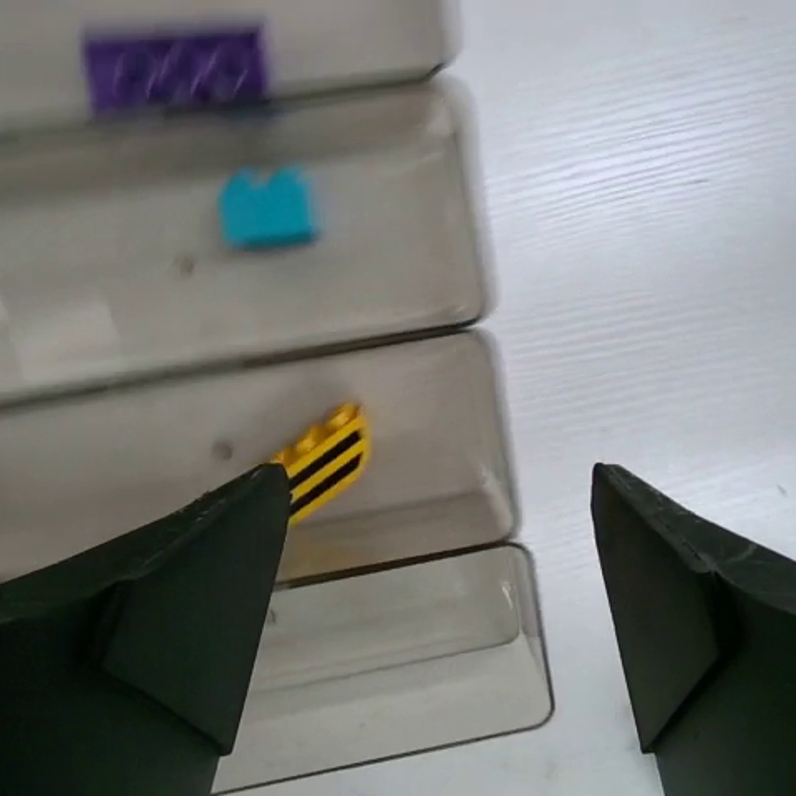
Which way, right or left, should a helper shove the purple brick located at [203, 65], as seen by the camera, so the gap between it and the gripper grows? left
If the gripper moved a little to the right in this view, would it get closer to the teal block located at [262, 211]? no
With y pointing up, when moving the mouse from the teal block located at [262, 211] to the purple brick located at [203, 65], is the vertical offset negative or positive? positive
On which side of the purple brick located at [203, 65], left or right as the camera sees it, should a brace go so it doesn't tip when the gripper pushes it sideways? left
